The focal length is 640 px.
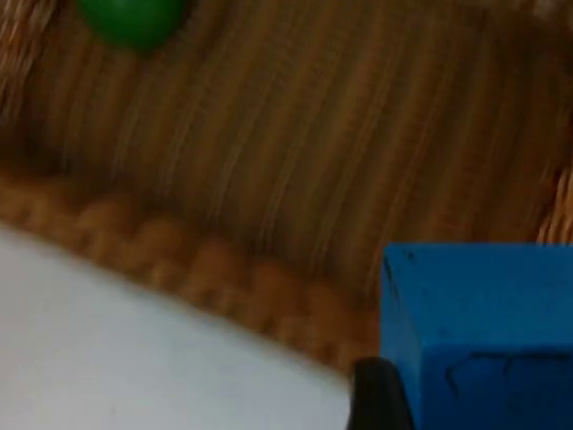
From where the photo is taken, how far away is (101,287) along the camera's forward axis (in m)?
0.297

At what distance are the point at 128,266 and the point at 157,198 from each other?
0.061 metres

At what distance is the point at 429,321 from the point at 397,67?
0.683 ft

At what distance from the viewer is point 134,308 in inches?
11.61

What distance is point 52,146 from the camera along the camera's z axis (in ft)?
0.953

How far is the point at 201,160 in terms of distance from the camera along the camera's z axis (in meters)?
0.285

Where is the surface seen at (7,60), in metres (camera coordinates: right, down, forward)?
(-0.118, -0.065, 0.275)

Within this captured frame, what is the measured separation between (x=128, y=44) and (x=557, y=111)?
186 millimetres

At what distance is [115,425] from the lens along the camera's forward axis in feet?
0.950

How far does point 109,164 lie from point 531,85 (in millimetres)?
189

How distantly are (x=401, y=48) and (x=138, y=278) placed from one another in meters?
0.153

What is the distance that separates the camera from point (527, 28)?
0.281 m

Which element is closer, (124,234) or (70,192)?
(124,234)

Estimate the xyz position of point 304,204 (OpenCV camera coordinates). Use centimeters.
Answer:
(0.8, -0.5, 28.2)

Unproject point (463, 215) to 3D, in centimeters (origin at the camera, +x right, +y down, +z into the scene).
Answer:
(7.7, 0.0, 27.9)

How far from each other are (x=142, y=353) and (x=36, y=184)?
9.0cm

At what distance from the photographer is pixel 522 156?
281 millimetres

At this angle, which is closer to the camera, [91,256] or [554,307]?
[554,307]

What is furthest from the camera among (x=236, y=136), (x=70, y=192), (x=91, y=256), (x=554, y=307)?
(x=236, y=136)

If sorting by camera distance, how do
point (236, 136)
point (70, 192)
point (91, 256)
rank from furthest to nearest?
1. point (236, 136)
2. point (70, 192)
3. point (91, 256)

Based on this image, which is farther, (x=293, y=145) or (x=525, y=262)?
(x=293, y=145)

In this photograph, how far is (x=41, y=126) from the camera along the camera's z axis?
0.291 metres

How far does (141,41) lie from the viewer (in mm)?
269
